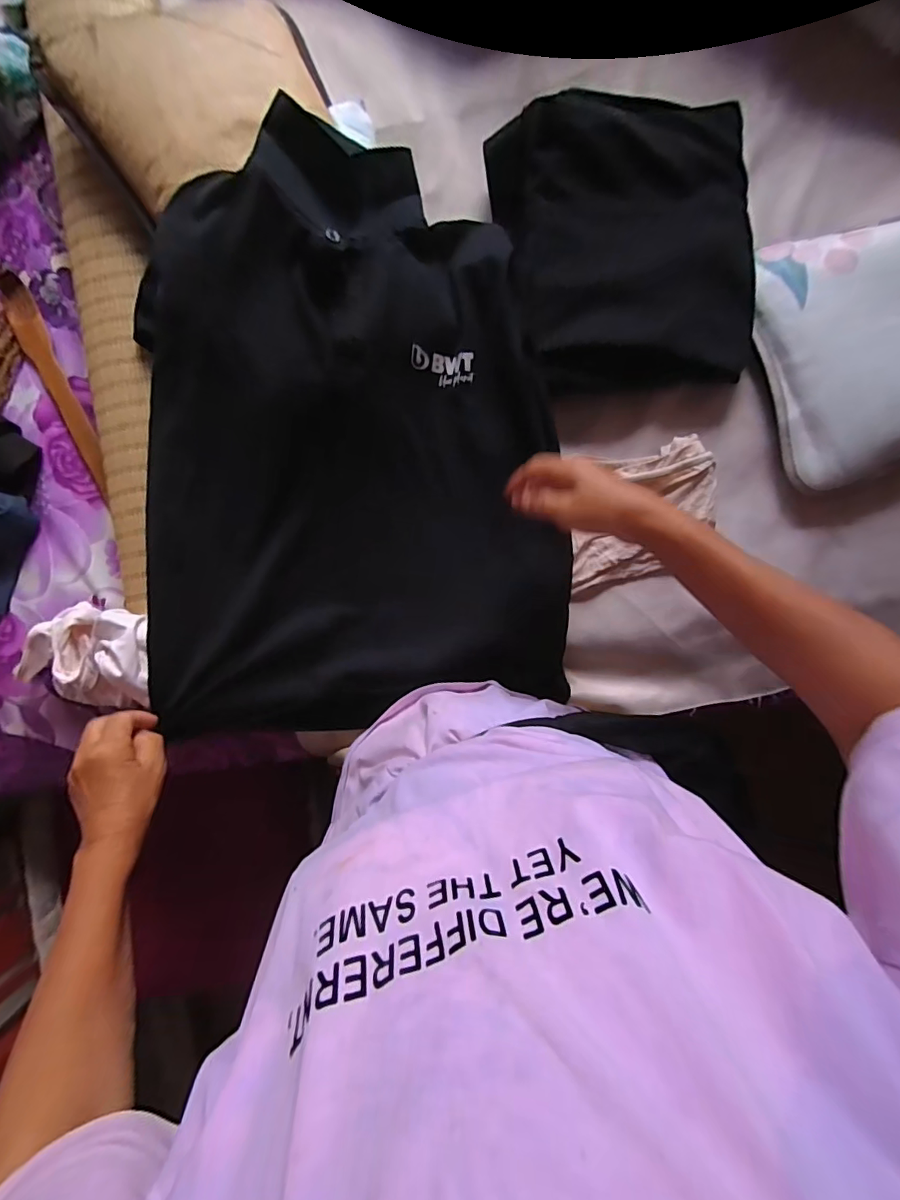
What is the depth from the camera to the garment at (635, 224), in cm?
49.4
